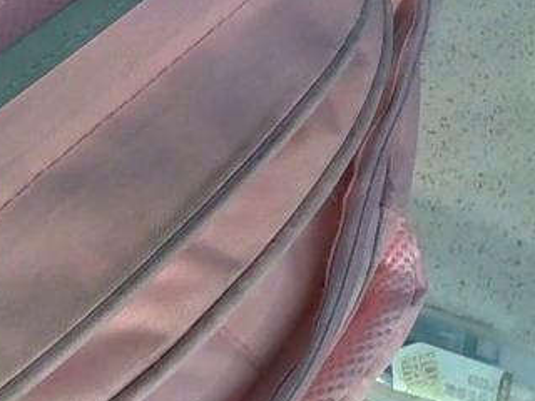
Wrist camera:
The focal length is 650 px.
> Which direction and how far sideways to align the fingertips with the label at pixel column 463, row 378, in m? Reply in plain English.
That's 0.071 metres right.
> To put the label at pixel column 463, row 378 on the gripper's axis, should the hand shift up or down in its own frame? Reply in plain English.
It's down.
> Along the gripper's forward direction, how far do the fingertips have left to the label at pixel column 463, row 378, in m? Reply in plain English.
Something like 0.139 metres.
